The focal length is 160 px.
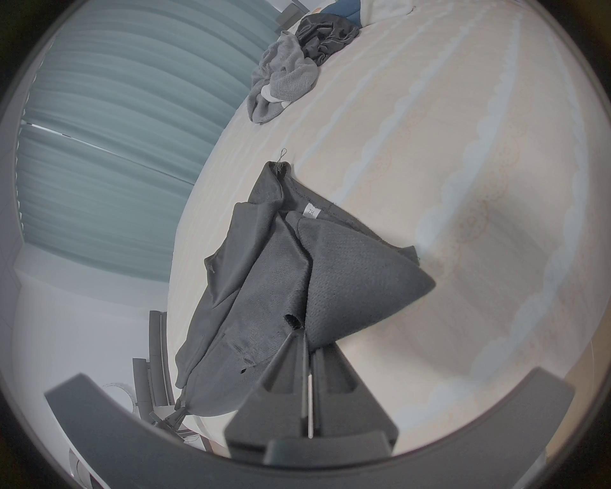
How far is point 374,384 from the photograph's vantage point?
3.22 inches

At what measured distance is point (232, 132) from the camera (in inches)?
23.12

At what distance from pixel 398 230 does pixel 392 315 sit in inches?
2.08

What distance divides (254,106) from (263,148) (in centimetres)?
20.3

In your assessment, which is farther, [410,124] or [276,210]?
[276,210]

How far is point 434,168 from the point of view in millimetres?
87

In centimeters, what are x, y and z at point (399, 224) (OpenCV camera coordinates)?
(6.1, -1.4, 9.9)

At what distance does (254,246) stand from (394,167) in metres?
0.15

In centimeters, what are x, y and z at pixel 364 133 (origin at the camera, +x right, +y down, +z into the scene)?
(5.6, -10.6, 13.3)

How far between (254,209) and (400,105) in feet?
0.63

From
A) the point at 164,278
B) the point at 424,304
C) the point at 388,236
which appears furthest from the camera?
the point at 164,278

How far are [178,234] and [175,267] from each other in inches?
16.59

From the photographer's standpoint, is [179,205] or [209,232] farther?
[179,205]

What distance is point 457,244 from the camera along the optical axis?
0.07 meters

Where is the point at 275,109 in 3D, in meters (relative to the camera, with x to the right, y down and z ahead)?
(-0.062, -0.279, 0.278)

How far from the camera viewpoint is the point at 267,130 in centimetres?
29.6

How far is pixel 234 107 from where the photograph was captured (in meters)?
1.05

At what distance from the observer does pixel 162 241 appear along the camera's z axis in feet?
5.13

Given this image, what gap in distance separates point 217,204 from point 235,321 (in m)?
0.32

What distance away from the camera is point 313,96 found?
0.21 m

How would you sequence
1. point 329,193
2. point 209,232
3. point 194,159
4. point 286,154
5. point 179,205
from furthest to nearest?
point 179,205 → point 194,159 → point 209,232 → point 286,154 → point 329,193

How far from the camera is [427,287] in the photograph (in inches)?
3.02
